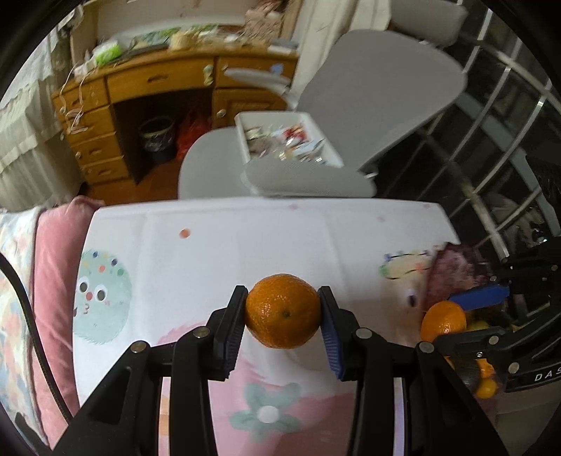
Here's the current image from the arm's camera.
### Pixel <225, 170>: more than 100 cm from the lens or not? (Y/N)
N.

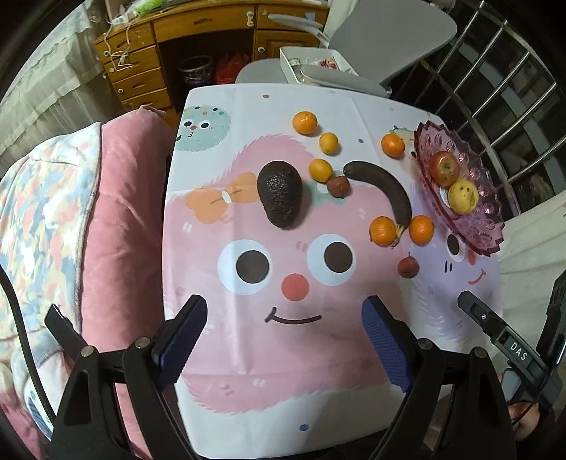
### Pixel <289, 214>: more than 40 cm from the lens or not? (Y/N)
N.

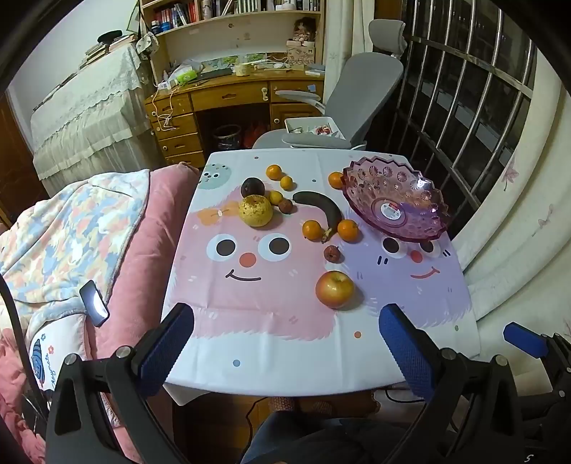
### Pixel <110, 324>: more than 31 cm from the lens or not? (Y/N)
Y.

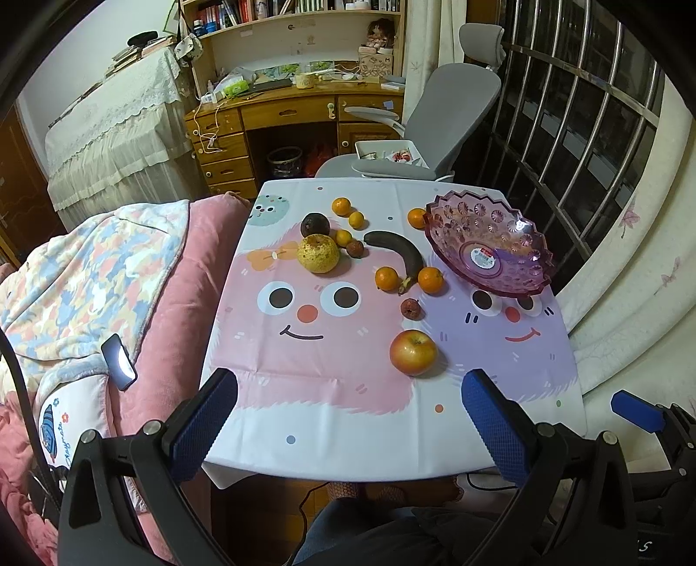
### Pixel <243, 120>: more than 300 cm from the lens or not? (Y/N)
N.

